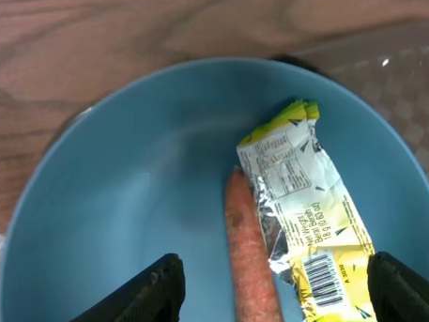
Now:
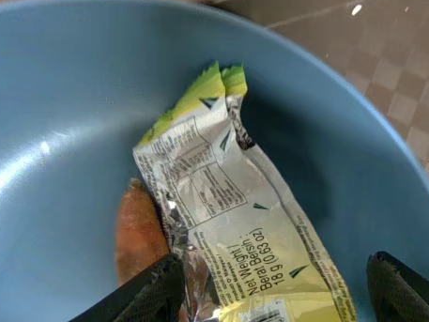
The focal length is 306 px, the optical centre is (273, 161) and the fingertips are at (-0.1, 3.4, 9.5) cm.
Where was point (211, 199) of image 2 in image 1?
[288, 182]
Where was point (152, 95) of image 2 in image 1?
[252, 113]
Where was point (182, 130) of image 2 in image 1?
[277, 137]
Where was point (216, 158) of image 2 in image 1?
[296, 156]
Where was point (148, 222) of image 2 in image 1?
[246, 193]
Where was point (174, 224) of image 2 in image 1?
[261, 197]
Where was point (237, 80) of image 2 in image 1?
[314, 109]
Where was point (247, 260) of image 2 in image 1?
[307, 223]
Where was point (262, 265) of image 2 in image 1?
[317, 226]
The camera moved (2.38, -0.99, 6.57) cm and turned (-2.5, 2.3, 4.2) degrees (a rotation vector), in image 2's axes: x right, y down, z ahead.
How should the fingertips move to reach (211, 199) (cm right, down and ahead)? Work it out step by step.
Same point in image 1: (288, 182)
Lens distortion: small
Without the rotation = (288, 182) rotated by (2.5, -2.3, -4.2) degrees = (277, 168)
Shift in x = 277 - 211 = 66 px
Pixels from centre = 277 - 273 = 4 px
Depth = (focal length * move right - pixels from centre * move ahead) / shift = (306 * 2.38 - 4 * 6.57) / 66 = (728.28 - 26.28) / 66 = 702 / 66 = 10.6 cm
Right of the camera = (x - centre x) * depth / focal length = (211 - 273) * 10.6 / 306 = -2.1 cm
Down from the camera = (y - centre y) * depth / focal length = (199 - 161) * 10.6 / 306 = 1.3 cm
Offset = (right, down, depth) - fingertips = (-2.1, 1.3, 10.6) - (-0.1, 3.4, 9.5) = (-2.0, -2.1, 1.1) cm
Between the fingers? no
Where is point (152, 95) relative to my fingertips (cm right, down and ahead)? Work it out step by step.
Same point in image 1: (252, 113)
Lens distortion: small
Without the rotation = (252, 113) rotated by (2.5, -2.3, -4.2) degrees = (235, 101)
Shift in x = 235 - 152 = 83 px
Pixels from centre = 235 - 273 = -38 px
Depth = (focal length * move right - pixels from centre * move ahead) / shift = (306 * 2.38 - (-38) * 6.57) / 83 = (728.28 - (-249.66)) / 83 = 977.94 / 83 = 11.8 cm
Right of the camera = (x - centre x) * depth / focal length = (152 - 273) * 11.8 / 306 = -4.7 cm
Down from the camera = (y - centre y) * depth / focal length = (95 - 161) * 11.8 / 306 = -2.5 cm
Offset = (right, down, depth) - fingertips = (-4.7, -2.5, 11.8) - (-0.1, 3.4, 9.5) = (-4.6, -5.9, 2.3) cm
Between the fingers? no
